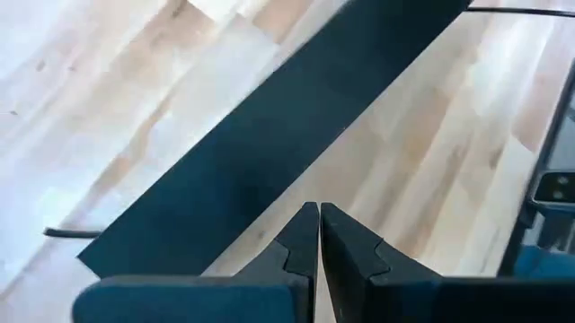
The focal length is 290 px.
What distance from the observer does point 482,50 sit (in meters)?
0.33

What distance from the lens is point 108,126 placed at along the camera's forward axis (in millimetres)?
203

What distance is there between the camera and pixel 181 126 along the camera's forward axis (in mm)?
218

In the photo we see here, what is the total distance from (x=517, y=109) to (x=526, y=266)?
0.18 meters

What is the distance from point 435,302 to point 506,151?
0.37 meters

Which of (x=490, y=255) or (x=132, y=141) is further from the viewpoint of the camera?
(x=490, y=255)

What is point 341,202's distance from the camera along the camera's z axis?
0.26m

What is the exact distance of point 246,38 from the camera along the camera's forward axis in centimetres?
24.1

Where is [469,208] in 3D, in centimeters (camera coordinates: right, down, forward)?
(18.8, 4.6, 30.1)

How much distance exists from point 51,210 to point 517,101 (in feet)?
1.53

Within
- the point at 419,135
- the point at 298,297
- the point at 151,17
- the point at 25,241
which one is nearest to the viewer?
the point at 298,297

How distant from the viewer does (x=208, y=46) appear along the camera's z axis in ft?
0.76

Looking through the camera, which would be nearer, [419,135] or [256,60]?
[256,60]

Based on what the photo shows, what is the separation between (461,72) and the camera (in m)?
0.32

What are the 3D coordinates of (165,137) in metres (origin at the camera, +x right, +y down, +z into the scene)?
(-0.091, -0.020, 0.214)

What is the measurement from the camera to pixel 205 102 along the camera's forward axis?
225 mm

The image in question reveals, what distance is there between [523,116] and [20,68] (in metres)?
0.48

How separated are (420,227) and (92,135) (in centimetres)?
28.6

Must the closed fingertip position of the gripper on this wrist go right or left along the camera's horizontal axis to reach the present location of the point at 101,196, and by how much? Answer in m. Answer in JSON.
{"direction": "left", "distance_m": 0.139}

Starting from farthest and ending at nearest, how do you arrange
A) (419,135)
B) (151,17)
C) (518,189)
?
(518,189) → (419,135) → (151,17)

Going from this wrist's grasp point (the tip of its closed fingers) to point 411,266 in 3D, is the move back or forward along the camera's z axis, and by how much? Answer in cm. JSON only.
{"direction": "back", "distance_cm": 4.9}

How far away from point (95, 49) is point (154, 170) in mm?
95

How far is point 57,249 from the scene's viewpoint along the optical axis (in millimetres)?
187

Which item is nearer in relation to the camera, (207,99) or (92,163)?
(92,163)

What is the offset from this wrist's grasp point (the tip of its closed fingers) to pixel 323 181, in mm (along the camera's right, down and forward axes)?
(19, -4, 141)

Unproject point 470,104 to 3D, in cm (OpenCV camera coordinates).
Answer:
(19.8, -6.6, 31.6)

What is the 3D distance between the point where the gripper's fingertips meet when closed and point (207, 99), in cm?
15.5
